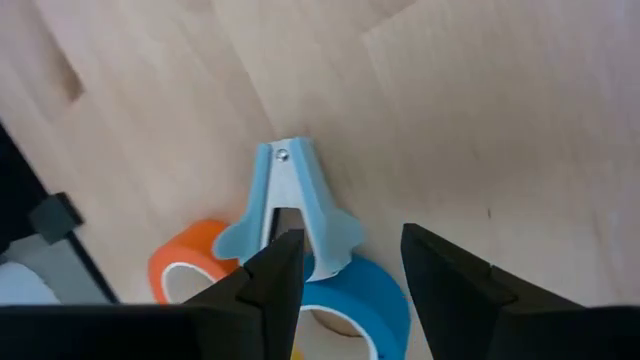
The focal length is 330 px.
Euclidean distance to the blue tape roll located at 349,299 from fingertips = 3.0 centimetres
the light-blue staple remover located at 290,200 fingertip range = 2.9 centimetres
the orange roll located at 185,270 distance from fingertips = 10.1 centimetres
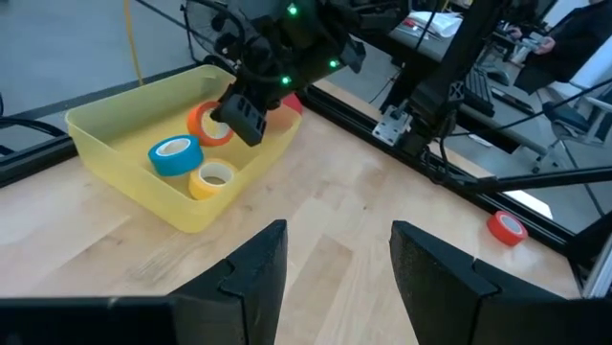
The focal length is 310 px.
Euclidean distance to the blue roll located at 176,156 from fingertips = 30.7 centimetres
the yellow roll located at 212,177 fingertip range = 31.7 centimetres
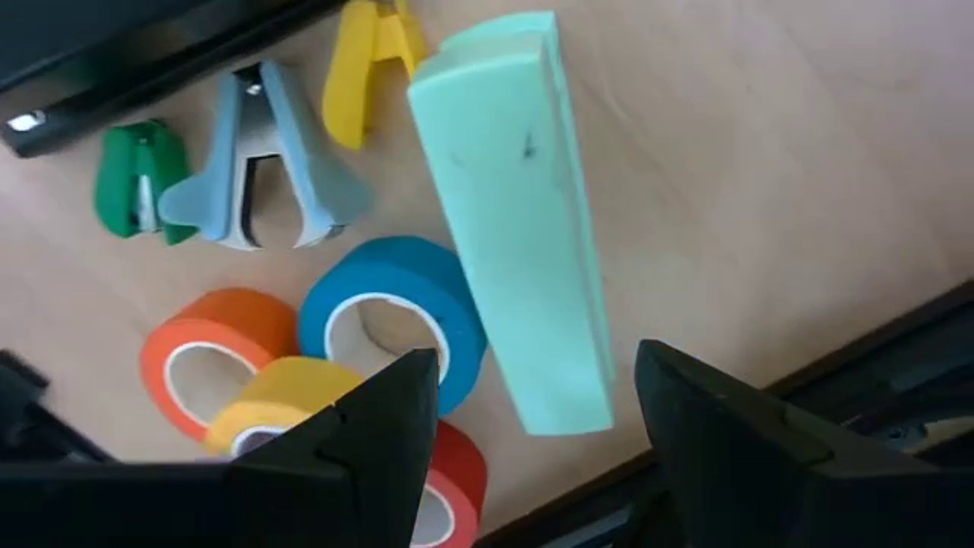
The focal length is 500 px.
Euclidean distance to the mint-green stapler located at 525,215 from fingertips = 3.2 centimetres
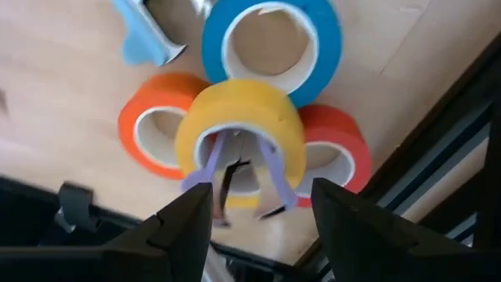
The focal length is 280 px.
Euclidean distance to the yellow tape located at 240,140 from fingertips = 2.8 centimetres
